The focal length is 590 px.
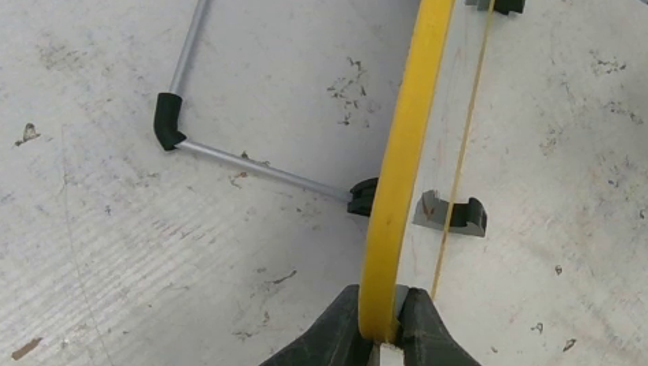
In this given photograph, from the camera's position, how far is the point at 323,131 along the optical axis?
0.313 meters

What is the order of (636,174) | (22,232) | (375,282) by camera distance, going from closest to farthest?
1. (375,282)
2. (22,232)
3. (636,174)

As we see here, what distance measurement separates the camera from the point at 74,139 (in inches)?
11.11

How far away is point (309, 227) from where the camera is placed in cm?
30.1

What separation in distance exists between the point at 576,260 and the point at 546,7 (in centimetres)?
16.1

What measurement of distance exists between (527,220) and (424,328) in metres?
0.249

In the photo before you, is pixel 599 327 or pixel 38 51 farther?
pixel 599 327

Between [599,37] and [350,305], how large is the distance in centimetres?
33.1

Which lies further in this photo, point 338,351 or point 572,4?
point 572,4

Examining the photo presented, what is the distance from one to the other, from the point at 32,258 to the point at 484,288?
22.0 centimetres

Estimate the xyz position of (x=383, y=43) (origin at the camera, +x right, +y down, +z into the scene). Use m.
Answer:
(0.034, -0.077, 0.332)

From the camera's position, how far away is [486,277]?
1.050ft

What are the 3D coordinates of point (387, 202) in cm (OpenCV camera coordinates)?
(1.0, 0.3, 9.3)

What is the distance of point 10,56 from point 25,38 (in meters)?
0.010

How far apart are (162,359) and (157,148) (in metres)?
0.097

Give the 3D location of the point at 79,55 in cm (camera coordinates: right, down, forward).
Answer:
(-10.8, -5.7, 29.0)

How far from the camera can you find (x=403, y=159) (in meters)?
0.094

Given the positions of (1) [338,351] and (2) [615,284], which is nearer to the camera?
(1) [338,351]

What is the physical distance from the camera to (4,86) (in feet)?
0.918

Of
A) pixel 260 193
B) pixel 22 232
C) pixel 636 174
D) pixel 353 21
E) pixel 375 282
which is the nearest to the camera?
pixel 375 282

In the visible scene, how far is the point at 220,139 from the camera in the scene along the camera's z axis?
298mm

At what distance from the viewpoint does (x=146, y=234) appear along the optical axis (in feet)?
0.922

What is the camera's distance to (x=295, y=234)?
29.8cm
